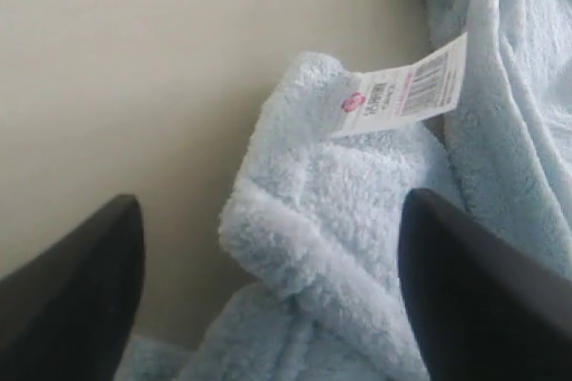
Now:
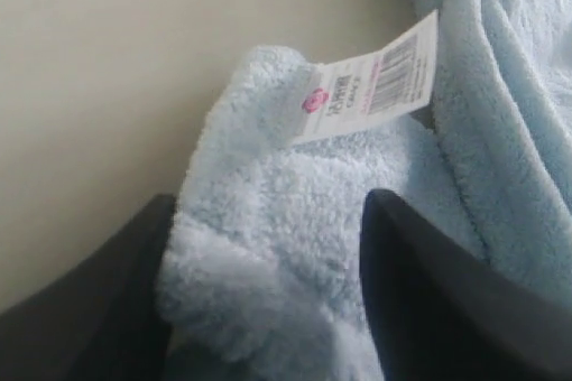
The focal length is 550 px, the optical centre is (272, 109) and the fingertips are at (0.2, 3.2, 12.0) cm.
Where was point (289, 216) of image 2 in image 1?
[331, 190]
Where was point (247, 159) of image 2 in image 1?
[296, 143]
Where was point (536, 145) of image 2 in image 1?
[540, 162]
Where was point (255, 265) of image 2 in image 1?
[304, 223]
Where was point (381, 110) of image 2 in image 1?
[413, 113]
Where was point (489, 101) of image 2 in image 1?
[502, 119]
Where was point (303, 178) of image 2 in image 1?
[341, 163]
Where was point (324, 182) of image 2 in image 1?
[359, 167]
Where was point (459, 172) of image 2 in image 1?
[466, 183]
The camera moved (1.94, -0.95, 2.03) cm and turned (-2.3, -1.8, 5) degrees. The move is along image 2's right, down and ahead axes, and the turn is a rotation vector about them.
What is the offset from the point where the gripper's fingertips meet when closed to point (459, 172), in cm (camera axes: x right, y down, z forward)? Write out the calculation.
Match in image 1: (466, 183)
Lens distortion: small
Corrected for the turn = (466, 183) rotated by (2.3, 1.8, -5) degrees = (490, 143)
Parallax in x = 490 − 459 = 31 px
Pixels from centre = 490 − 272 = 218 px
Depth = (focal length × move right − pixels from centre × move ahead) / parallax = (550 × 1.94 − 218 × 2.03) / 31 = (1067 − 442.54) / 31 = 624.46 / 31 = 20.1 cm
Right of the camera = (x − centre x) × depth / focal length = (459 − 272) × 20.1 / 550 = 6.8 cm
Down from the camera = (y − centre y) × depth / focal length = (172 − 109) × 20.1 / 550 = 2.3 cm
From the fingertips = (right, down, depth) − fingertips = (6.8, 2.3, 20.1) − (0.2, 3.2, 12.0) = (6.6, -0.9, 8.1) cm
Between the fingers? no
